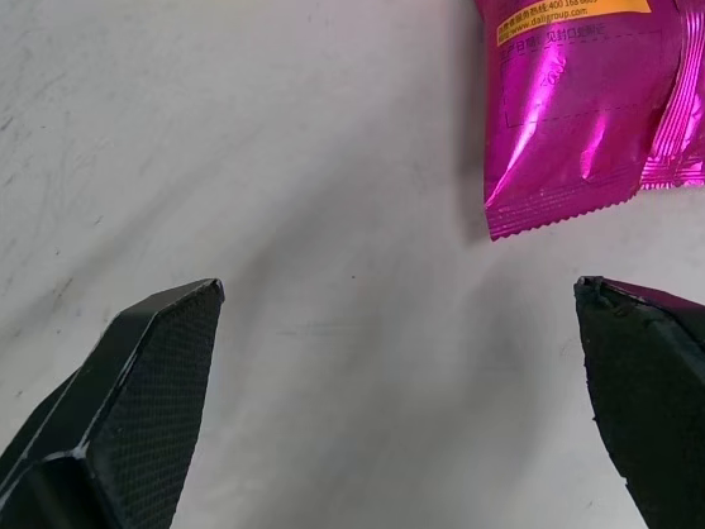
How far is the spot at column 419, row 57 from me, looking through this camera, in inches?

about 6.7 inches

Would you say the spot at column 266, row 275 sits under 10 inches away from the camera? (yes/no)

yes

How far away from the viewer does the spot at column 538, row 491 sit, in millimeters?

about 116 millimeters

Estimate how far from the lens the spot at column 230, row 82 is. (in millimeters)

about 162 millimeters

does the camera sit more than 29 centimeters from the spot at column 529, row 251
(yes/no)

no

